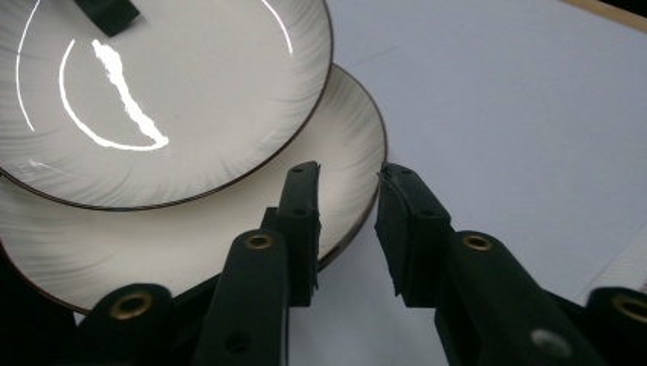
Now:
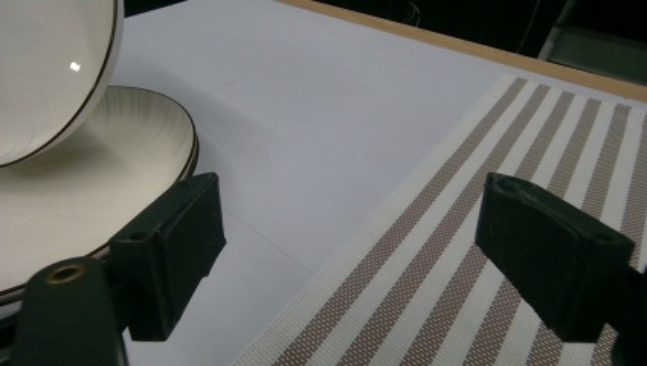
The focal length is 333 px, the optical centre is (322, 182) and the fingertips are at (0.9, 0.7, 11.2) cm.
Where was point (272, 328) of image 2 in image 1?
out of view
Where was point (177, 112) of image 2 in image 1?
[365, 106]
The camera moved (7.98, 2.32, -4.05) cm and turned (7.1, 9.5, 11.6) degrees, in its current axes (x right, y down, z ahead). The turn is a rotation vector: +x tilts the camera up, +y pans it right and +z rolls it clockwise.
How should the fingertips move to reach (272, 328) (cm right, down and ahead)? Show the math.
In image 1: out of view, so can't triangulate
Depth ≈ 16.3 cm
Right of the camera = (x - centre x) * depth / focal length = (272 - 322) * 16.3 / 333 = -2.4 cm
Down from the camera = (y - centre y) * depth / focal length = (328 - 182) * 16.3 / 333 = 7.1 cm
Offset = (right, down, depth) - fingertips = (-2.4, 7.1, 16.3) - (0.9, 0.7, 11.2) = (-3.3, 6.4, 5.1) cm
Between the fingers? no
